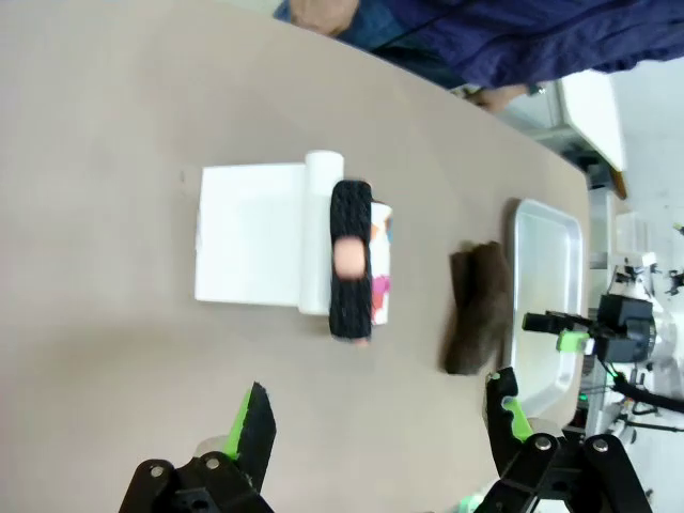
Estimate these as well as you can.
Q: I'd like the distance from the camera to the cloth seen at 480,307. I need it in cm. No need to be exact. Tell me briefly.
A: Roughly 45 cm.
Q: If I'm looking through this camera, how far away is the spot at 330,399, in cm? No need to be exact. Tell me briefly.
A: It's 36 cm away.
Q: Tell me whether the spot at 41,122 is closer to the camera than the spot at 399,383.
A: yes
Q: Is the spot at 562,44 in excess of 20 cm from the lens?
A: yes
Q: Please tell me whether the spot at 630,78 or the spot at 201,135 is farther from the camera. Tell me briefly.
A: My answer is the spot at 630,78.
